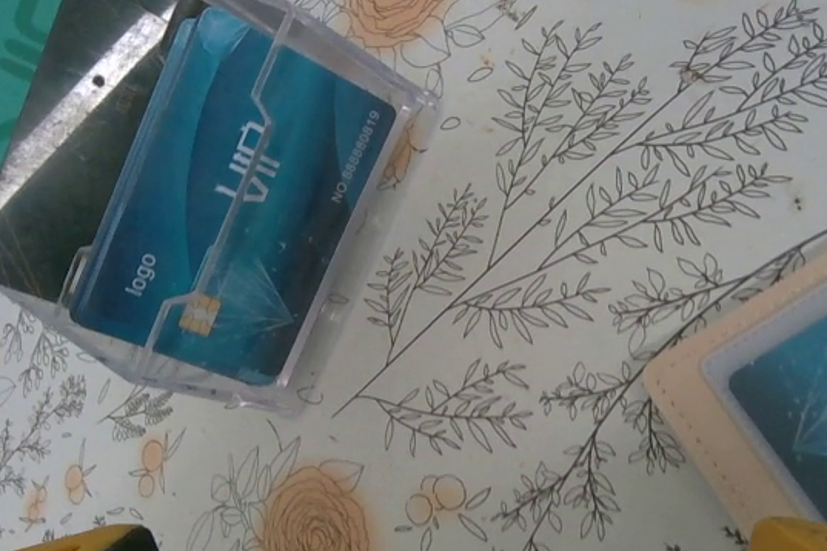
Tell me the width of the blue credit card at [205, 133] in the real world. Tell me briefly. About 5.8 cm.
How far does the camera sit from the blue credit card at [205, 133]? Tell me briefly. About 15.7 cm.
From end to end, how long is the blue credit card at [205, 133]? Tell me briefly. 8.8 cm, roughly.
